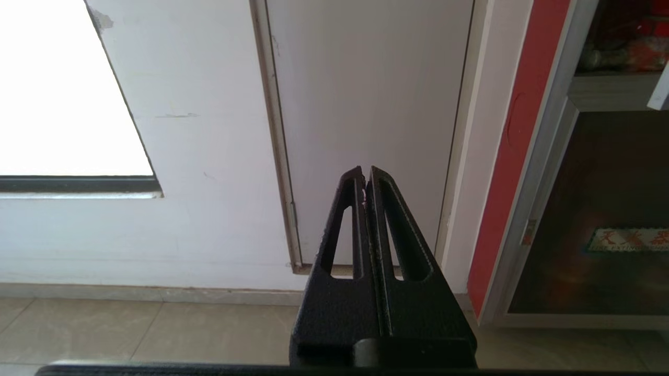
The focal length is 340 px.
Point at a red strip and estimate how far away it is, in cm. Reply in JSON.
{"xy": [515, 146], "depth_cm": 86.8}
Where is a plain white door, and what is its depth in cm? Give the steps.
Pixel: (366, 105)
Edge pixels: (284, 131), (453, 131)
Size in pixels = 453 - 284 = 169 px
Actual size ≈ 50.5 cm
Distance = focal length · actual size / size in pixels = 340 · 50.5 / 169 = 101.6 cm
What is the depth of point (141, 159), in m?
1.21
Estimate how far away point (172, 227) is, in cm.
127.7
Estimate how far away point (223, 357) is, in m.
1.26
